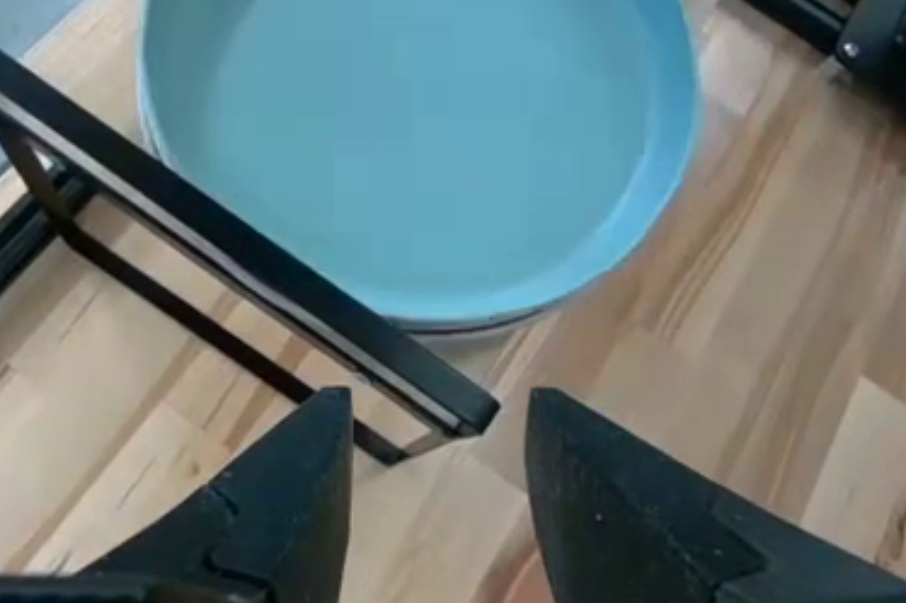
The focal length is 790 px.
**Question:** Is the plate seen at (417, 78) still farther away than 3.1 inches along the line the tool tip is pointing?
**Answer:** yes

**Question:** Which direction along the image's vertical axis must the gripper shift to point at the plate seen at (417, 78)?
**Answer:** up

